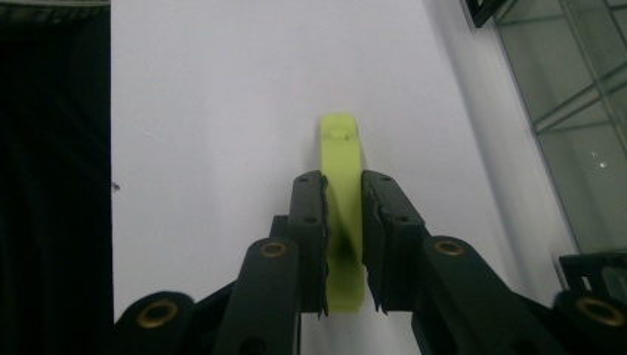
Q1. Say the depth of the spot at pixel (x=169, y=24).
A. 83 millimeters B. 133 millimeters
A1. B

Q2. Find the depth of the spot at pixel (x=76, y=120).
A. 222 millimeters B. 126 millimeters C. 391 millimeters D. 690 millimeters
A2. A

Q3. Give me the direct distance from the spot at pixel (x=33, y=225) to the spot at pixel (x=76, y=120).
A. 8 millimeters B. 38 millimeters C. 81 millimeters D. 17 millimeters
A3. C

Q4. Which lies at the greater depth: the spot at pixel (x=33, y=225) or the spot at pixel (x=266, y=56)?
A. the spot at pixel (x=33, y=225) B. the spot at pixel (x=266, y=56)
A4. A

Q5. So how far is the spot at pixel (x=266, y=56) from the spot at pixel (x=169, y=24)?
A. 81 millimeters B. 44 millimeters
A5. B

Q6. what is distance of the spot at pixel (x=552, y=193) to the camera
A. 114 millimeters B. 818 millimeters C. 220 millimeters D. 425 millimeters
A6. A

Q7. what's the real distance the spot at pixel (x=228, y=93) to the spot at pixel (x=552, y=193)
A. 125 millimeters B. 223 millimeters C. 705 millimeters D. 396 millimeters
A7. A

